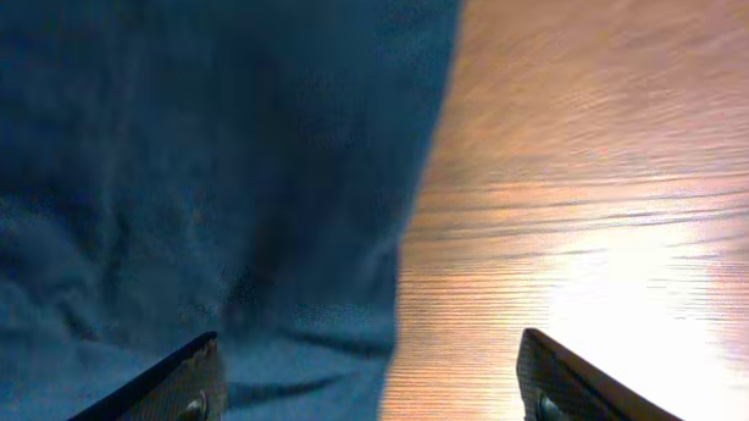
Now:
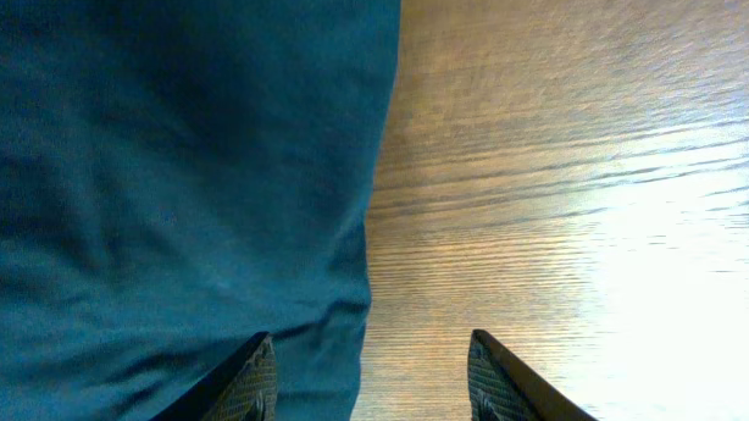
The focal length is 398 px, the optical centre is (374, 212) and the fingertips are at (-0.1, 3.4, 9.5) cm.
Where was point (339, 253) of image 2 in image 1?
[371, 276]
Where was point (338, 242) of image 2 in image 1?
[372, 261]
